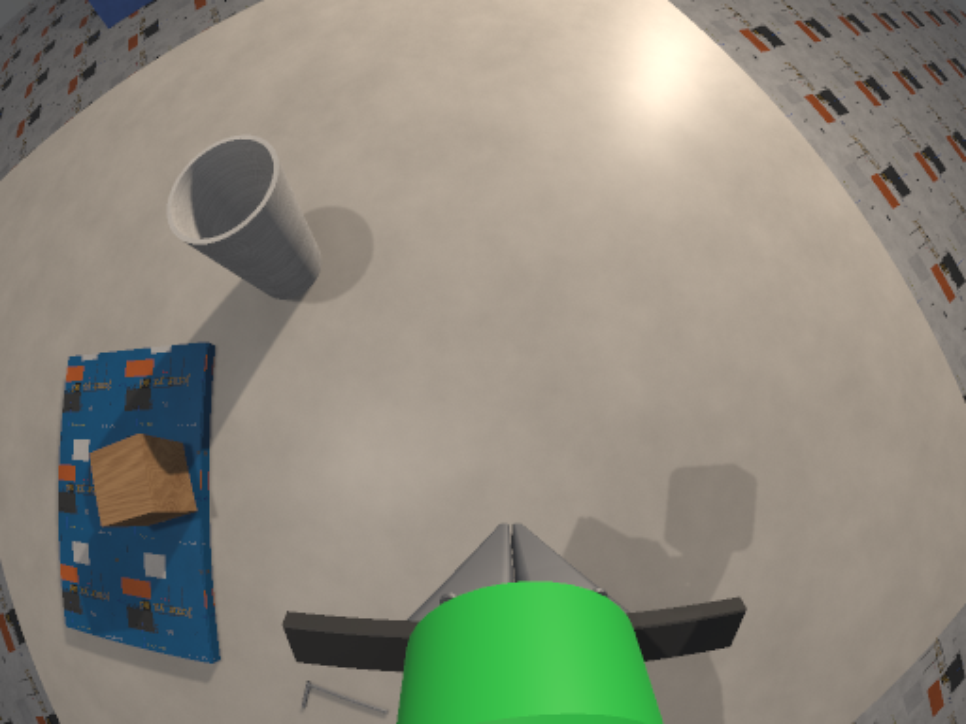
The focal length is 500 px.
Quick one: lateral offset from the jaws to the hex key at (336, 694)?

0.100 metres left.

Please find the distance between the cup at (227, 198) and the gripper's fingertips.

0.260 metres.

Up-down offset from the TCP line to the book at (159, 559), per the wrist camera?

0.106 metres down.

Straight-line distance, gripper fingertips to the block at (142, 481)?

0.222 metres.

how much further does the gripper need to advance to be level with the hex key at (336, 694)

0.044 metres.

How do I get my jaws over to the spot at (197, 523)? Need all three directions.

0.195 metres left, then 0.081 metres down, then 0.098 metres forward.

How far is the book at (159, 559) beyond where the jaws currently end, along the gripper axis?

0.084 metres.

What is the fingertip distance to the spot at (180, 470)?

0.236 metres.

